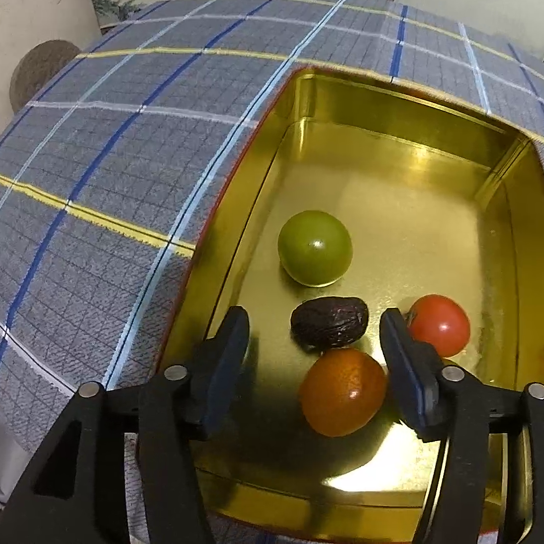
(1) To line the red tomato at pixel [436, 320] up horizontally with the dark wrinkled fruit at pixel [323, 322] in the image, which way should it not slide, left or right?
Solution: right
(2) To give the red tomato at pixel [436, 320] more sideways clearance from the dark wrinkled fruit at pixel [323, 322], which way should the red tomato at pixel [436, 320] be slid in the image, right or left?
Solution: right
